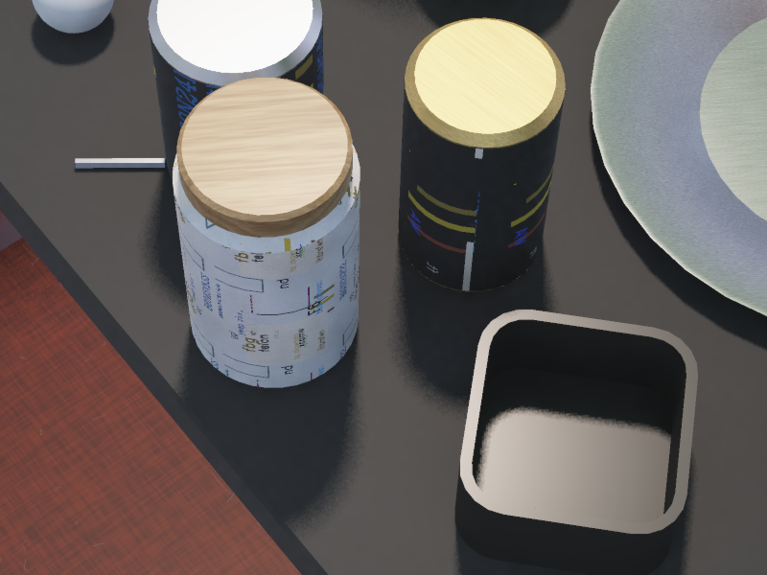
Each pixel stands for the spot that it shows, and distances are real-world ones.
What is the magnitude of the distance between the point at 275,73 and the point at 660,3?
233mm

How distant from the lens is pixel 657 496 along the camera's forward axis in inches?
34.73

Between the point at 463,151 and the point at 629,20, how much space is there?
7.70 inches

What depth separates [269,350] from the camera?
87.4 cm

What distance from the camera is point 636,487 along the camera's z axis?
884 mm

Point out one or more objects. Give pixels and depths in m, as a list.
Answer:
- tray (576, 444): 0.894 m

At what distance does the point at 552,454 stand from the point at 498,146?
0.144 meters

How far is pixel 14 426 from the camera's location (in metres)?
1.821

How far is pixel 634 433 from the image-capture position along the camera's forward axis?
897 millimetres

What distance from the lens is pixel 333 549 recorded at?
87.1 centimetres

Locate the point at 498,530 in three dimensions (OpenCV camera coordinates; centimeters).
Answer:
(4.7, 9.9, 84.4)

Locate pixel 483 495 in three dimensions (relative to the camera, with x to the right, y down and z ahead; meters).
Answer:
(0.040, 0.084, 0.834)

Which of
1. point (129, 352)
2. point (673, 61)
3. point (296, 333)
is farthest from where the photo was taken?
point (673, 61)

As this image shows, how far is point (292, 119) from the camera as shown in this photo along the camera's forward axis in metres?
0.815

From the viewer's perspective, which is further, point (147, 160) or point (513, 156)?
point (147, 160)

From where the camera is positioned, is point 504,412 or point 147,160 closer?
point 504,412

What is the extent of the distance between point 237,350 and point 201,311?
2.3 cm

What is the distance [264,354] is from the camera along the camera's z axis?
2.876 ft
